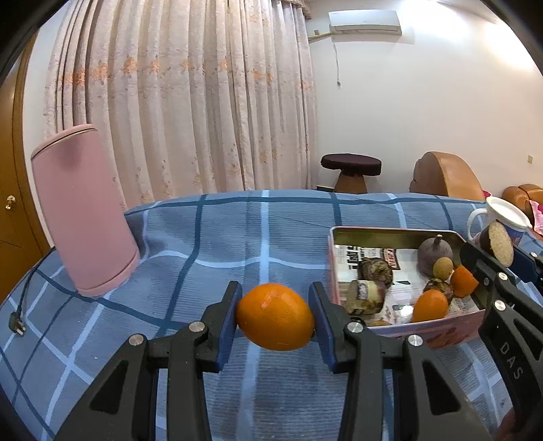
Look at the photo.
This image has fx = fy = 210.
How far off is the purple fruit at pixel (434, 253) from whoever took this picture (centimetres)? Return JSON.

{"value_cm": 19.5}

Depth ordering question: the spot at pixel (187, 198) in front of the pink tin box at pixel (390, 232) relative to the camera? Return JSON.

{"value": false}

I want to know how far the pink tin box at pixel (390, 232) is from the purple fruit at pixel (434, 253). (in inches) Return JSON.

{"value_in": 2.6}

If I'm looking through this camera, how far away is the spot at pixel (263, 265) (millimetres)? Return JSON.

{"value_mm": 250}

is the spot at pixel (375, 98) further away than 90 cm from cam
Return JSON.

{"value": true}

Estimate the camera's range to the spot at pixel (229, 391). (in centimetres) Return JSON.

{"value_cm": 12.4}

